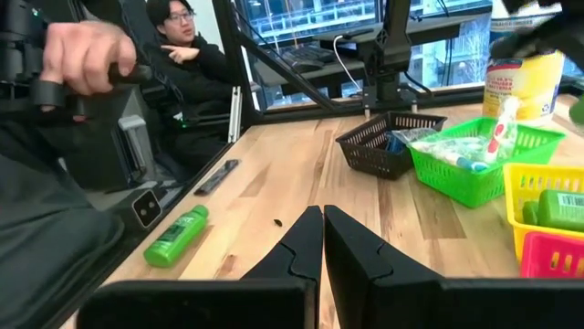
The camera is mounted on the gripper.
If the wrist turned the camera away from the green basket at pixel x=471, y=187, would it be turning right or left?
left
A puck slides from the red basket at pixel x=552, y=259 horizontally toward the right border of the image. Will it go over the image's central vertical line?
no
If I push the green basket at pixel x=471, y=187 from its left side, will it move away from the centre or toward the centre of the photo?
away from the centre
